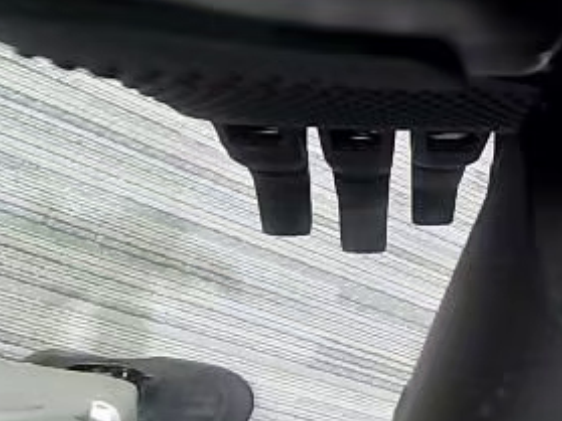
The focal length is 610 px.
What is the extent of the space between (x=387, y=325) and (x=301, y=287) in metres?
0.110

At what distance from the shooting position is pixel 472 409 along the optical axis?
7.6cm

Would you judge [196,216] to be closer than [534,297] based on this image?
No

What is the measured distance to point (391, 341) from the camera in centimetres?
68.2

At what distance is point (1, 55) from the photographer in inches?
24.37

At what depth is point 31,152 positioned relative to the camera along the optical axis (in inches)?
24.27

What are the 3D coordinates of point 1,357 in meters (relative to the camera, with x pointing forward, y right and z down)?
(0.597, -0.232, 0.128)

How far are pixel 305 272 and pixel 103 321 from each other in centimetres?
19.3

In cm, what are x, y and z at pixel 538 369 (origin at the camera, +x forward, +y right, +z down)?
(6.7, 3.0, 1.9)

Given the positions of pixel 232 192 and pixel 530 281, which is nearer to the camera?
pixel 530 281

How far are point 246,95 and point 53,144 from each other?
0.577m

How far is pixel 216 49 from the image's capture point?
0.067 metres

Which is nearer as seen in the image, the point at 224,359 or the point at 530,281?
the point at 530,281

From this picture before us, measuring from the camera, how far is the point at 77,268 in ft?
2.019

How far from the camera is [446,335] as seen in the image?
85 mm

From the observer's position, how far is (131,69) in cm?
7.4

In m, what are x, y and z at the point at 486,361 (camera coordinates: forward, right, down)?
(0.074, 0.026, 0.019)

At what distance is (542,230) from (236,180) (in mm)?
595

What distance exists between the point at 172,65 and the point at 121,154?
0.578 m

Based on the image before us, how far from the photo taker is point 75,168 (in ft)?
2.042
